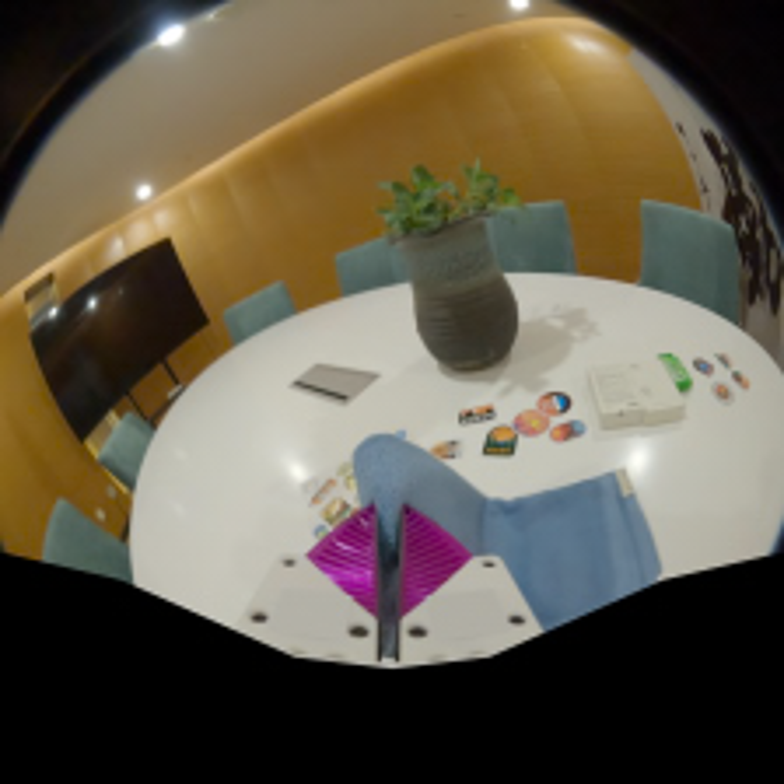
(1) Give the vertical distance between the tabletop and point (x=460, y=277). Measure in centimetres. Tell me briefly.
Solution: Its height is 19.4 cm.
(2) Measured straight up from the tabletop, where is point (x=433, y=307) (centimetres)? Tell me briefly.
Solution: Its height is 15.2 cm.
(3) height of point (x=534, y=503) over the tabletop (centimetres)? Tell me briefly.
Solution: It's 2.6 cm up.
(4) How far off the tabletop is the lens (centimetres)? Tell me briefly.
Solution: The camera is at 32.5 cm.
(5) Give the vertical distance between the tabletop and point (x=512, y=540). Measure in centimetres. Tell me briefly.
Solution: Its height is 2.7 cm.
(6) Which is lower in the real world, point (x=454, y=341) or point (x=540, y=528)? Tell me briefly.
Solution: Point (x=540, y=528) is lower.
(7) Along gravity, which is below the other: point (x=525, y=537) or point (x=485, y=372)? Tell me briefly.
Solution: Point (x=485, y=372) is lower.
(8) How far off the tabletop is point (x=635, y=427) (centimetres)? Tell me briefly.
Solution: It's 0.0 cm up.
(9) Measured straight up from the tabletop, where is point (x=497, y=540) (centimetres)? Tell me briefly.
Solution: Its height is 3.3 cm.
